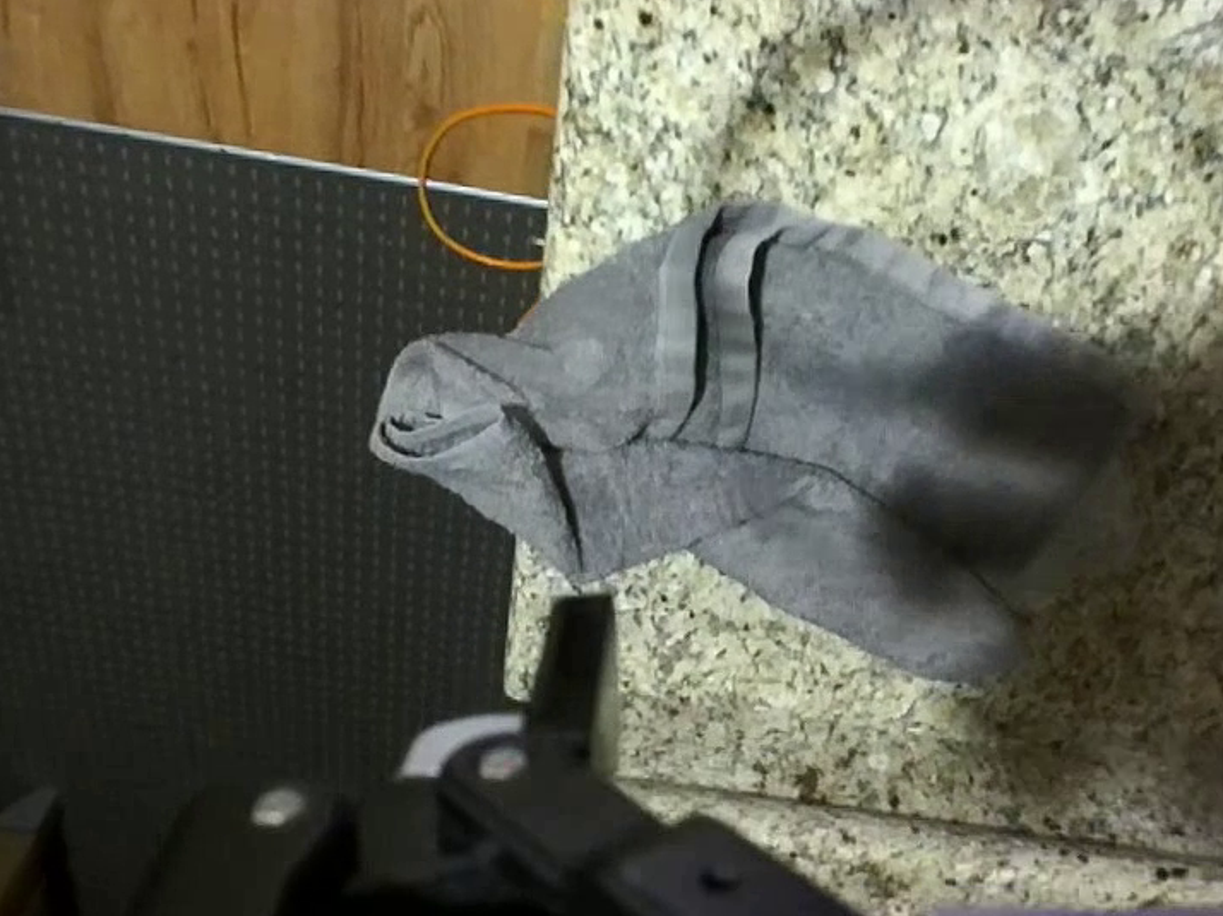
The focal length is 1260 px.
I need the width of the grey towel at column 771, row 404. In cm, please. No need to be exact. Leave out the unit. 20
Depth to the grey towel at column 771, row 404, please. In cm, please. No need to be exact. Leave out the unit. 66
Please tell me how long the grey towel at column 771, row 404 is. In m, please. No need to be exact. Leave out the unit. 0.38
